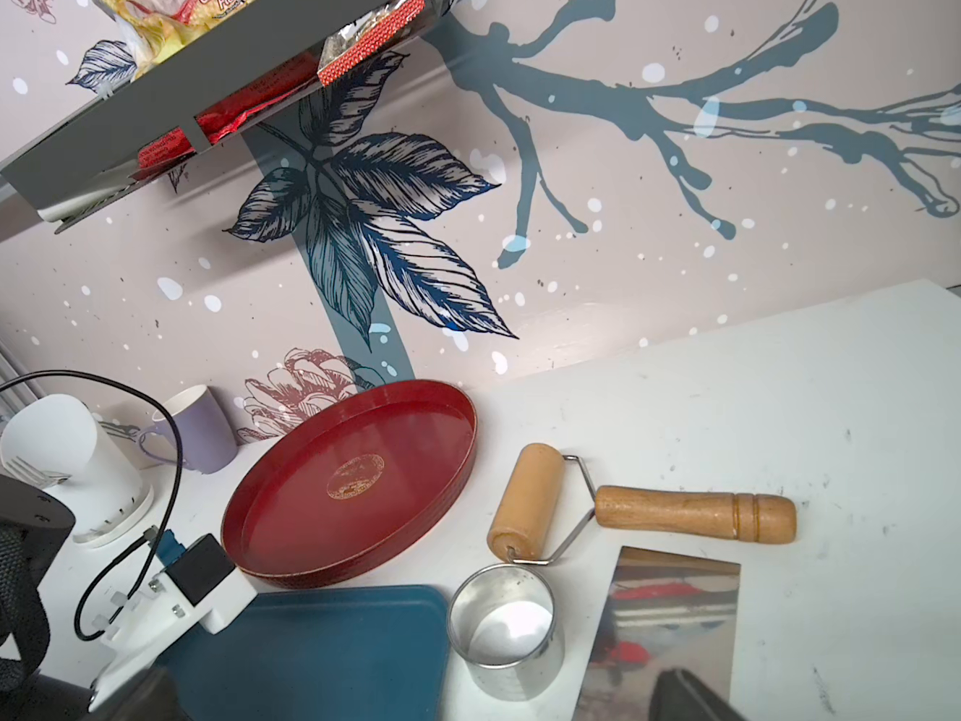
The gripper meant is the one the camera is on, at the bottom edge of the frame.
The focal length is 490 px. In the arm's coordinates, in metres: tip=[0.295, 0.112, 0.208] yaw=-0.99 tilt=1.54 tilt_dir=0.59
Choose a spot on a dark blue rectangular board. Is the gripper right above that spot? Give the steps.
Dark blue rectangular board: at (312, 687)
Going straight down, the gripper lands: below the picture
Offset right in the picture ≈ -0.148 m
Offset up in the picture ≈ 0.158 m
Picture right, in the arm's axes = (cos(yaw), sin(yaw)) = (cos(-0.99), sin(-0.99)) = (0.549, -0.836)
Picture up, in the arm's axes = (-sin(yaw), cos(yaw)) = (0.836, 0.549)
Move = offset right * picture right + offset up * picture up = -0.148 * (0.549, -0.836) + 0.158 * (0.836, 0.549) = (0.051, 0.210) m
Goal = tip + move = (0.295, 0.112) + (0.051, 0.210) = (0.346, 0.322) m
Length of the move = sqrt(0.051^2 + 0.210^2) = 0.216 m
Lined up (within 0.02 m)? 0.216 >= 0.02, so no
